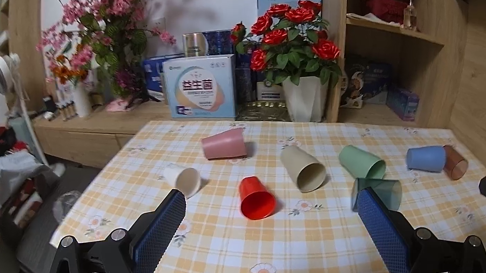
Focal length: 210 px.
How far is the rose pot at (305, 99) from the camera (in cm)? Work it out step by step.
Physical size ≈ 13.8 cm
Edges: (285, 99), (325, 99)
Apparent size = 325 - 285 = 40 px
Distance from the camera = focal length * physical size / apparent size = 210 * 13.8 / 40 = 72.5 cm
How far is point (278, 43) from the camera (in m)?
0.54
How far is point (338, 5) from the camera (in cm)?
56.0
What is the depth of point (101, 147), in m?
0.79
